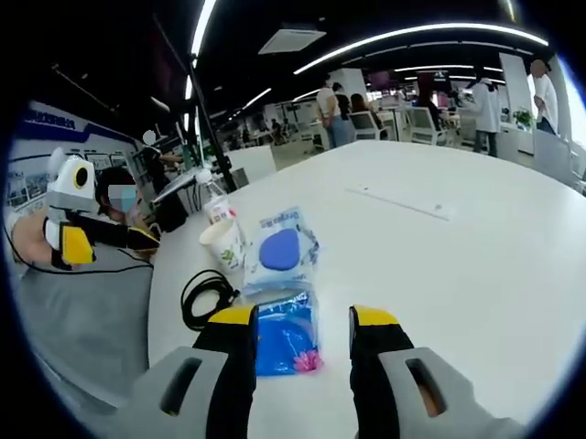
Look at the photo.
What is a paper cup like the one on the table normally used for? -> It is normally used for holding a drink.
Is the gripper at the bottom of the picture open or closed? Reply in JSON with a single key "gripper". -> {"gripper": "open"}
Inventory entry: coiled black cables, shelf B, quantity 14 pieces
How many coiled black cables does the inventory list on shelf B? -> The inventory lists 14 pieces on shelf B.
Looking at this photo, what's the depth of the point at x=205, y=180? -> Roughly 0.32 metres.
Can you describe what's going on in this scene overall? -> A gripper with yellow-tipped fingers is held over a white table with a paper cup, a coiled black cable and some packets on it. Another similar device is visible at the left. Behind the table is a busy open-plan office with people, chairs and long ceiling lights.
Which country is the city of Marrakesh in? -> Morocco
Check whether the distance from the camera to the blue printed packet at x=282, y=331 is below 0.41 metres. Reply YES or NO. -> YES
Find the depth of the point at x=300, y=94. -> It's roughly 4.88 metres from the lens.
